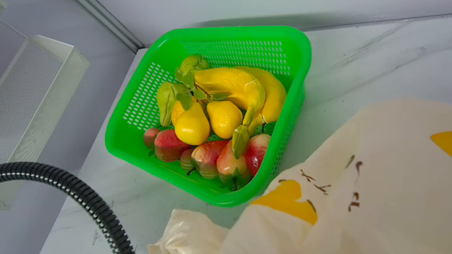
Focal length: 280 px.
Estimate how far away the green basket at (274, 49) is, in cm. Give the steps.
True size ≈ 26.4 cm
Edges: (174, 184), (253, 27)
Size in the image = √((253 − 174)² + (184 − 27)²) = 176 px
Depth = focal length × true size / size in the image = 280 × 26.4 / 176 = 42.0 cm
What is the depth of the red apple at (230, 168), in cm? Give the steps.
True size ≈ 4.8 cm
Edges: (220, 179), (244, 155)
Size in the image = √((244 − 220)² + (179 − 155)²) = 34 px
Depth = focal length × true size / size in the image = 280 × 4.8 / 34 = 39.5 cm
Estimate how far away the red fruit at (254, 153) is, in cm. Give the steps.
True size ≈ 5.2 cm
Edges: (249, 169), (261, 133)
Size in the image = √((261 − 249)² + (169 − 133)²) = 38 px
Depth = focal length × true size / size in the image = 280 × 5.2 / 38 = 38.3 cm
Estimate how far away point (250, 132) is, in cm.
40.6
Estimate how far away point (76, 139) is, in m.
0.744
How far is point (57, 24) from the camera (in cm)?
67.8
